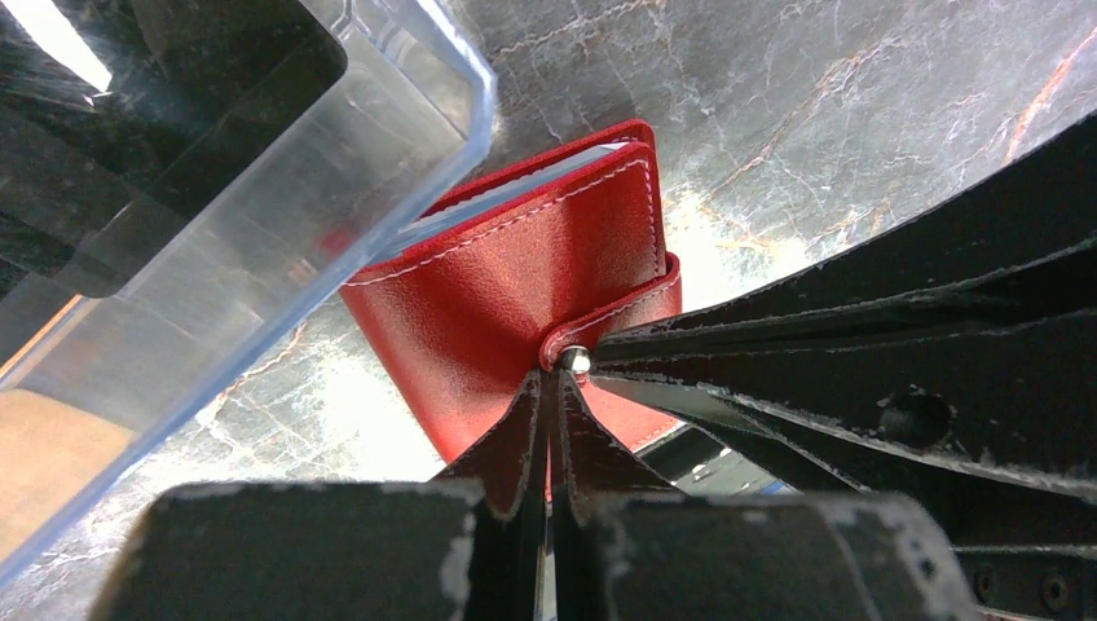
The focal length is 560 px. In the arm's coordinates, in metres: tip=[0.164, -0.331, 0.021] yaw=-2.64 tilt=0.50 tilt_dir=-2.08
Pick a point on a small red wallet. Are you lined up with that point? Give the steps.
Small red wallet: at (550, 272)
Where the gripper would land: (526, 347)
Offset right in the picture ≈ 0.000 m
Offset up in the picture ≈ 0.034 m
Picture right, in the arm's axes = (cos(yaw), sin(yaw)) = (cos(-2.64), sin(-2.64)) = (-0.877, -0.481)
Picture up, in the arm's axes = (-sin(yaw), cos(yaw)) = (0.481, -0.877)
Move = offset right × picture right + offset up × picture up = 0.000 × (-0.877, -0.481) + 0.034 × (0.481, -0.877) = (0.016, -0.030) m
Target = tip + move = (0.164, -0.331) + (0.016, -0.030) = (0.180, -0.361) m
Length of the move = √(0.016² + (-0.030)²) = 0.034 m
Lined up (within 0.02 m)? 0.034 ≥ 0.02, so no
